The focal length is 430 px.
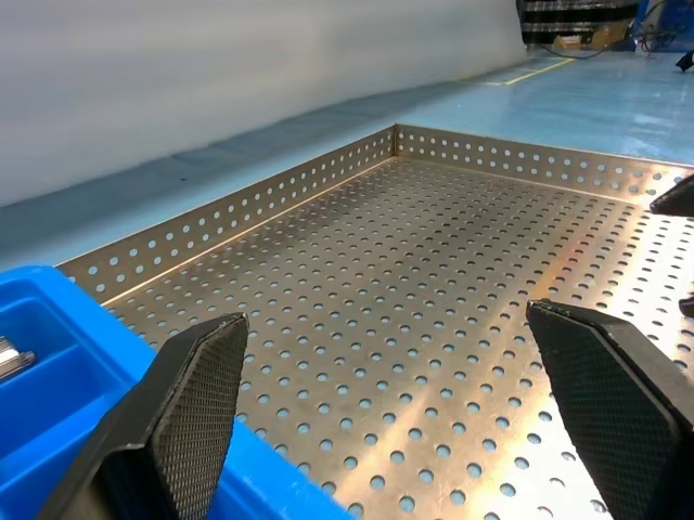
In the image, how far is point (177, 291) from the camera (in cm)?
31.3

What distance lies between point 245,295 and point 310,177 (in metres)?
0.17

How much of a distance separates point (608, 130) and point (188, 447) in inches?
26.25

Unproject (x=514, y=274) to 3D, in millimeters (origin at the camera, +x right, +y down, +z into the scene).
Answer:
(121, 8, 308)

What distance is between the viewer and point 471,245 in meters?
0.34

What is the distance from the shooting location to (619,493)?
0.232 feet

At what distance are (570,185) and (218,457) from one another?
435mm

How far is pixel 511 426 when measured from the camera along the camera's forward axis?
20.4cm

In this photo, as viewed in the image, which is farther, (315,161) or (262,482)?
(315,161)

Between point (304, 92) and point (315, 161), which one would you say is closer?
point (315, 161)

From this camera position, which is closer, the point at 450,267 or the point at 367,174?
the point at 450,267

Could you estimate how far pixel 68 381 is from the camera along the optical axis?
0.20 metres

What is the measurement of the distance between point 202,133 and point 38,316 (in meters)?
0.43

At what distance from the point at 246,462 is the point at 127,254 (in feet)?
0.78

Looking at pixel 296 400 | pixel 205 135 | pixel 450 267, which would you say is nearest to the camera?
pixel 296 400

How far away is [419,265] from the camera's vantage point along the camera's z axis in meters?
0.32

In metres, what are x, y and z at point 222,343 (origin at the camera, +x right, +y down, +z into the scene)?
(-0.026, 0.017, 0.089)

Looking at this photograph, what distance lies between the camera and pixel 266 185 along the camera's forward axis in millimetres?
393

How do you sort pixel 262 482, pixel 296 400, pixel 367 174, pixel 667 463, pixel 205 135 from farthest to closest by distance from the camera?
pixel 205 135, pixel 367 174, pixel 296 400, pixel 262 482, pixel 667 463

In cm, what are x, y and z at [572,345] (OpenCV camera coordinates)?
(4.6, 1.7, 8.5)

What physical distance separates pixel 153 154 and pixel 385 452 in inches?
20.10

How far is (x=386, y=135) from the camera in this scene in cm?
51.9

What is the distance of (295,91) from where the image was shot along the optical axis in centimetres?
68.5
